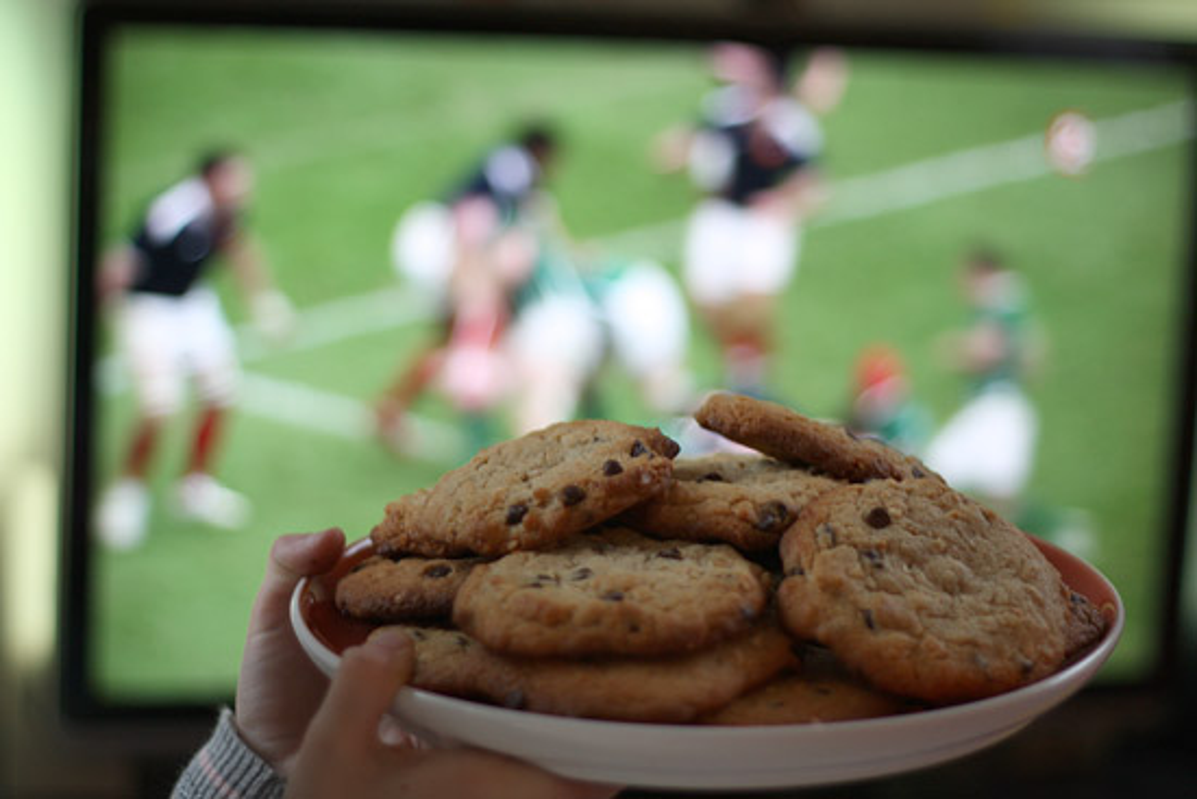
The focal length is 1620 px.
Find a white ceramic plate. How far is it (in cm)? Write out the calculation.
Position in the image: (717, 743)
Opposite edges: (312, 658), (1076, 691)
Apparent size = √((1076 - 312)² + (691 - 658)²) = 765 px
Real size ≈ 20.1 cm
Depth = focal length · real size / apparent size = 1620 · 20.1 / 765 = 42.6 cm
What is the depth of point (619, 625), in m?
0.45
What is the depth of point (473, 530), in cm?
49.6
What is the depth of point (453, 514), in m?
0.51
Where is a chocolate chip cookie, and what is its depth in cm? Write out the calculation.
Position in the image: (599, 675)
Opposite edges: (416, 675), (786, 667)
Apparent size = √((786 - 416)² + (675 - 667)²) = 370 px
Real size ≈ 10.2 cm
Depth = focal length · real size / apparent size = 1620 · 10.2 / 370 = 44.7 cm
